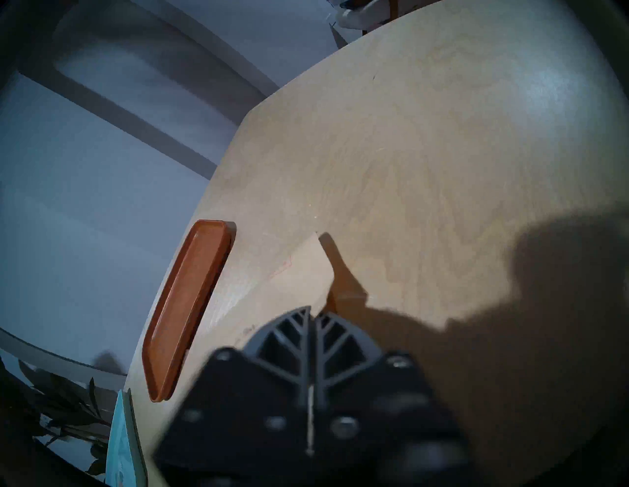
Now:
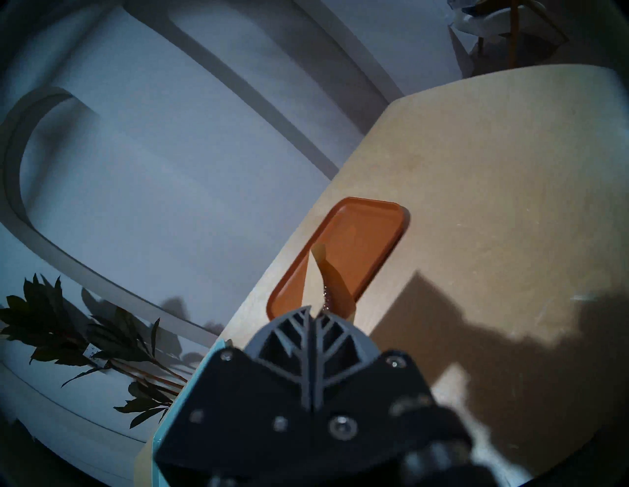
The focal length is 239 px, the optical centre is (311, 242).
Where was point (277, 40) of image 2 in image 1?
[159, 67]
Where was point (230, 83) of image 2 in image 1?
[116, 117]
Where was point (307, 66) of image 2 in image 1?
[193, 87]
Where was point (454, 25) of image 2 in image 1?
[337, 23]
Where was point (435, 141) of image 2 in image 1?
[263, 149]
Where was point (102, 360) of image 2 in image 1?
[56, 428]
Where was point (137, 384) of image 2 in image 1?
[96, 446]
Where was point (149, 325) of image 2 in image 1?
[85, 387]
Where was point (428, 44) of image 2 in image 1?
[311, 48]
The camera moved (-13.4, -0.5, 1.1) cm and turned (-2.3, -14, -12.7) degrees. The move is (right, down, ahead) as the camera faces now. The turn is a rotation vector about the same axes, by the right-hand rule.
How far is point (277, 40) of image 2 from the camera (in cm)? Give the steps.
Match in image 1: (159, 67)
Lens distortion: too large to triangulate
Depth ≈ 132.5 cm
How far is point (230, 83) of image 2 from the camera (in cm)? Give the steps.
Match in image 1: (116, 117)
Lens distortion: too large to triangulate
Depth ≈ 130.3 cm
